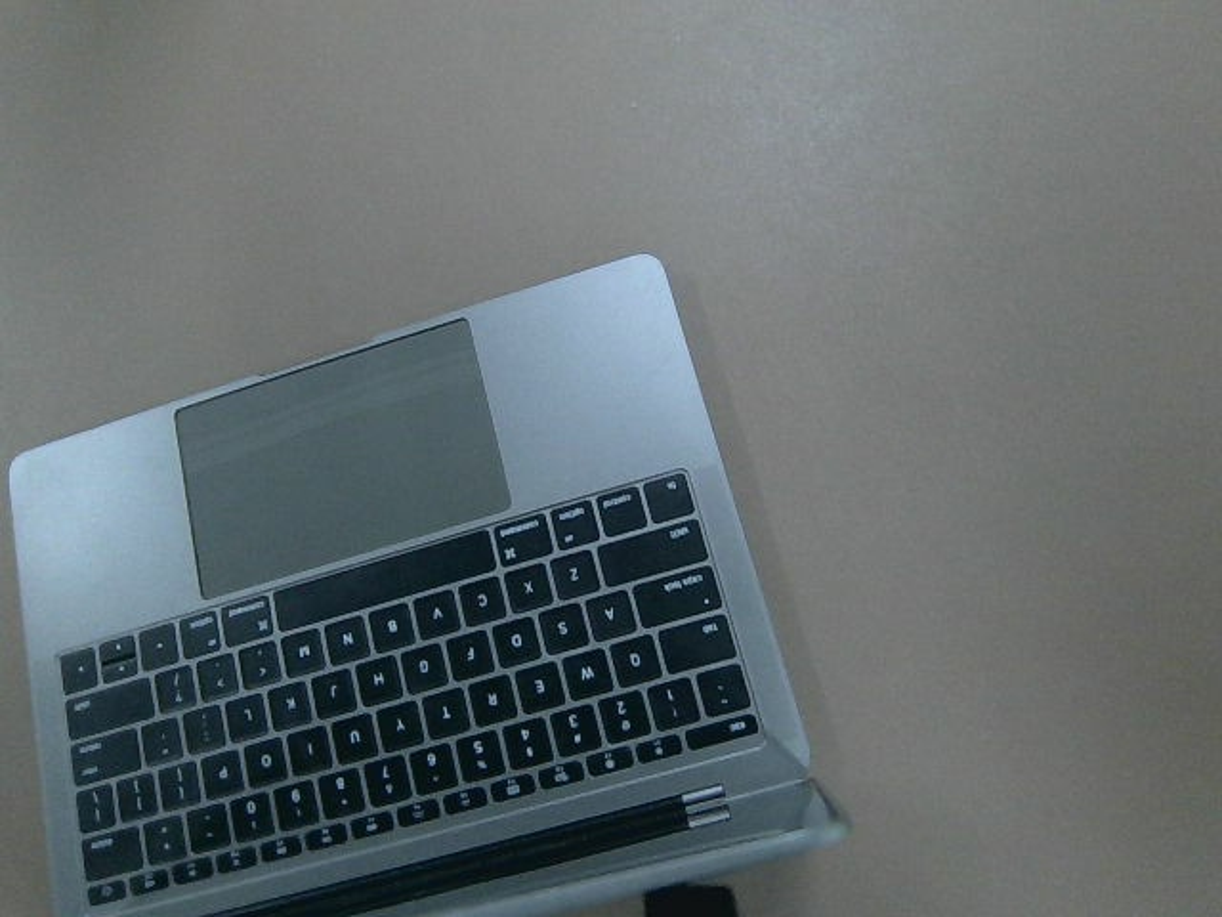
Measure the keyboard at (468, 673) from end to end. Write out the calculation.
Real size ≈ 27.3 cm
Opposite edges: (74, 781), (723, 604)
Size in pixels = √((723 − 74)² + (781 − 604)²) = 673 px
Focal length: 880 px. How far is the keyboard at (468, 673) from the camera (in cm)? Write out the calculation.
Distance from the camera = focal length × real size ÷ size in pixels = 880 × 27.3 ÷ 673 = 35.7 cm
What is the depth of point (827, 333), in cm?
35.4
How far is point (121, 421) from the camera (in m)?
0.39
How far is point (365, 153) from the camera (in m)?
0.41
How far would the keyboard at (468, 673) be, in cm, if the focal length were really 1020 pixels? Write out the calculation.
Distance from the camera = focal length × real size ÷ size in pixels = 1020 × 27.3 ÷ 673 = 41.4 cm
